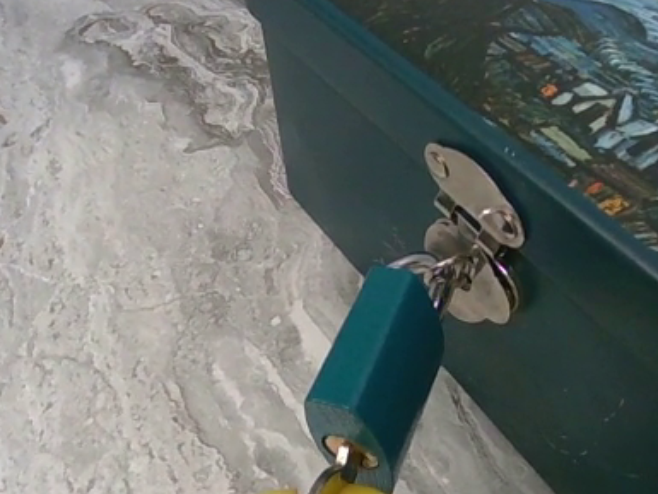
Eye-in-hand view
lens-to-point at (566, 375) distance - 0.110 meters
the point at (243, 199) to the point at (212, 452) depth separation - 0.050 meters
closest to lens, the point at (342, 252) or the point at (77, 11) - the point at (342, 252)
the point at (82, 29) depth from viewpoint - 0.263 meters
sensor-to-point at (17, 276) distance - 0.185 meters
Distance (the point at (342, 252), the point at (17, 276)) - 0.091 meters
